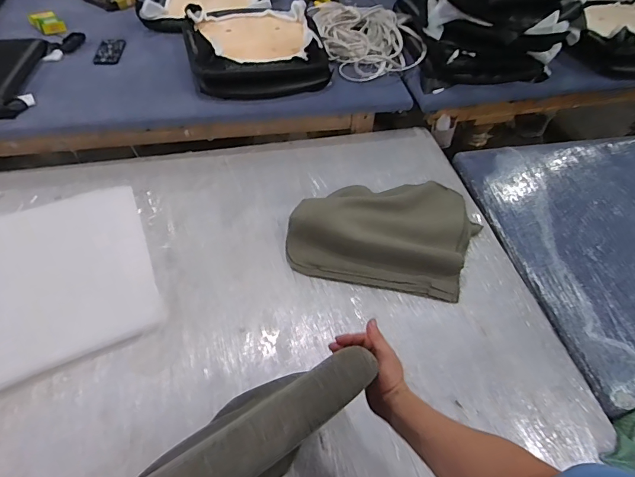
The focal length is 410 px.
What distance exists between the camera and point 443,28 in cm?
131.1

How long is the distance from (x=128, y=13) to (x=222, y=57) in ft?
2.442

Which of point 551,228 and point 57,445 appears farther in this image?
point 551,228

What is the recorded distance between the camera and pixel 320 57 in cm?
135.0

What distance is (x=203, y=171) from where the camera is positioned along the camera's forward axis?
1.352 meters

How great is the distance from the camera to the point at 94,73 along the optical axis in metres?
1.439

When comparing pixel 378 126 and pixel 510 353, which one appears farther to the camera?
pixel 378 126

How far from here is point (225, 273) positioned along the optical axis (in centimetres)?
109.9

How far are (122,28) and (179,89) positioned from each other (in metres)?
0.489

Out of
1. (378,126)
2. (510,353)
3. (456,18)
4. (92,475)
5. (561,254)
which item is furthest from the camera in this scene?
(378,126)

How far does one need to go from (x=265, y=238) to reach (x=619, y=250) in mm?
1008

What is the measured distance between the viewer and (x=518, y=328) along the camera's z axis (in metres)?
0.974

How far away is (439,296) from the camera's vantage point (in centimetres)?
103.2

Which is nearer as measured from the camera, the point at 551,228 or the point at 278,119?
the point at 551,228

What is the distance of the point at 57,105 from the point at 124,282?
682mm

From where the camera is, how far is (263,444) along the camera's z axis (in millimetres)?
499

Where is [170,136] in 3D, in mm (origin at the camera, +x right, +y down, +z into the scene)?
(-485, -341, 1414)

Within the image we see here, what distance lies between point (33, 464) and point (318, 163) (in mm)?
1047

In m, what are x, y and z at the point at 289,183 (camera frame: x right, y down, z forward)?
(-0.088, -0.177, 1.339)

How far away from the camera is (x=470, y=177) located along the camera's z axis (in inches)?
52.62

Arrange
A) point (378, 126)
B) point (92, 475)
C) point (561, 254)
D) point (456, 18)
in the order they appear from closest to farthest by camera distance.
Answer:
point (92, 475), point (561, 254), point (456, 18), point (378, 126)

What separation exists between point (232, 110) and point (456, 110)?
2.622ft

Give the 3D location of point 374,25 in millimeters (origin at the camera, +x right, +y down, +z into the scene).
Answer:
(230, -850, 1626)
